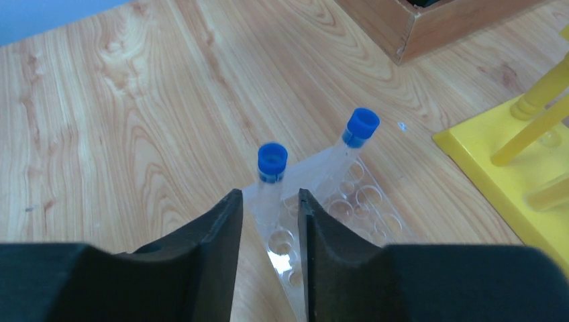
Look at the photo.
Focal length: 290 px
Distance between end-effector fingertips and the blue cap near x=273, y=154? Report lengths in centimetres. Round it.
Something like 3 centimetres.

